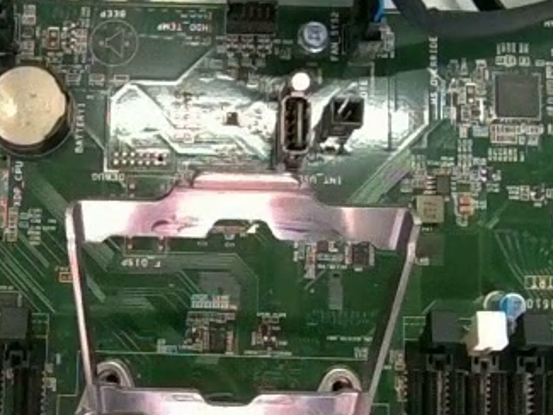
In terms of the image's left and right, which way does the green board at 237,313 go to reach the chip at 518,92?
right

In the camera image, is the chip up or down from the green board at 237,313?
up

